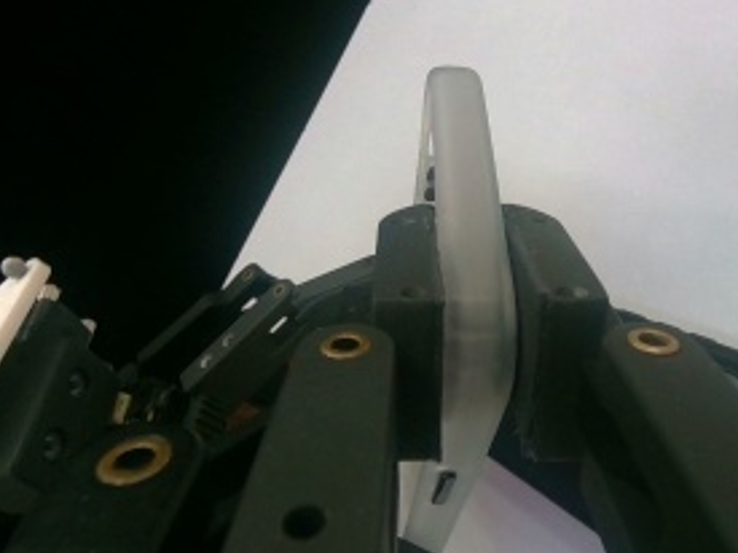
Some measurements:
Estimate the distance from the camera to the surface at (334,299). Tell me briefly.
Looks like 181mm.
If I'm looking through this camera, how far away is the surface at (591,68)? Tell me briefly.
284mm from the camera.
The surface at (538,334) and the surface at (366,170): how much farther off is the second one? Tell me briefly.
Just about 333mm.
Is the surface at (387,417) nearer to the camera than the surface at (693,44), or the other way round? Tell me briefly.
The surface at (387,417), it seems.
